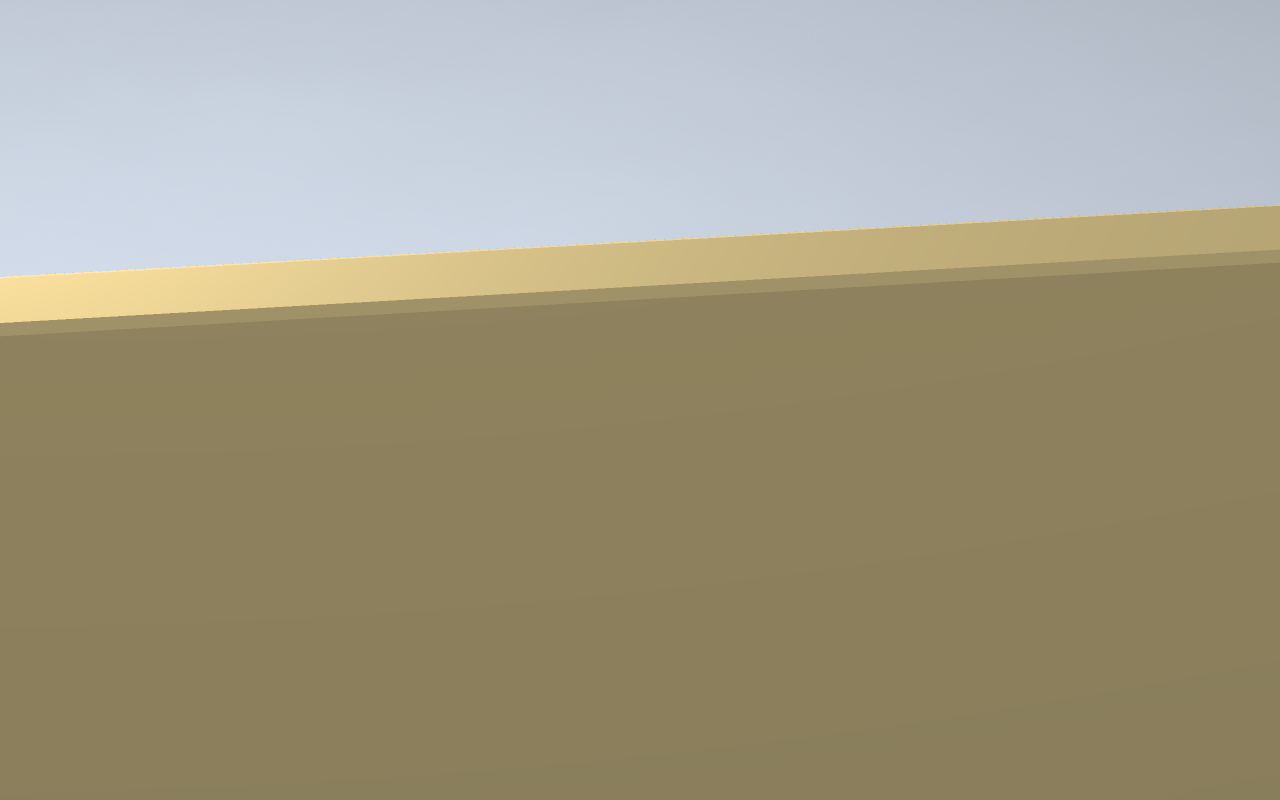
Looking at the spot at pixel (335,517) and the spot at pixel (430,121), the one further back is the spot at pixel (430,121).
The spot at pixel (430,121) and the spot at pixel (1255,11) sit about 21.5 centimetres from each other.
The camera is separated from the spot at pixel (1255,11) by 105.5 centimetres.
In this image, the depth of the spot at pixel (753,667) is roughly 50.3 centimetres.
Seen from the camera, the spot at pixel (475,185) lies at a depth of 96.9 centimetres.
From the spot at pixel (335,517) to the spot at pixel (1139,681) it is 10.7 centimetres.
The depth of the spot at pixel (1139,681) is 51.4 centimetres.
The spot at pixel (475,185) and the spot at pixel (861,547) are 49.3 centimetres apart.
